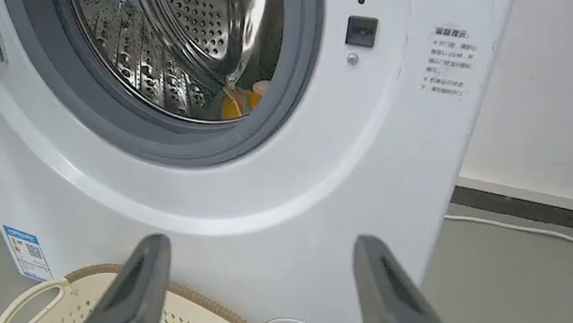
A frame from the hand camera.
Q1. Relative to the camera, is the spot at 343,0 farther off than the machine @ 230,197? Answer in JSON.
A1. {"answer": false}

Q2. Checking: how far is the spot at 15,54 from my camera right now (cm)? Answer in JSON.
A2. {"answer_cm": 51.7}

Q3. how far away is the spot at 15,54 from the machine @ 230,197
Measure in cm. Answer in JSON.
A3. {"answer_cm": 29.5}

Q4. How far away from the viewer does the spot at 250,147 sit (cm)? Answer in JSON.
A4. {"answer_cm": 46.9}

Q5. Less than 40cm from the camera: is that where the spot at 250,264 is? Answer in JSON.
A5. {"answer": false}

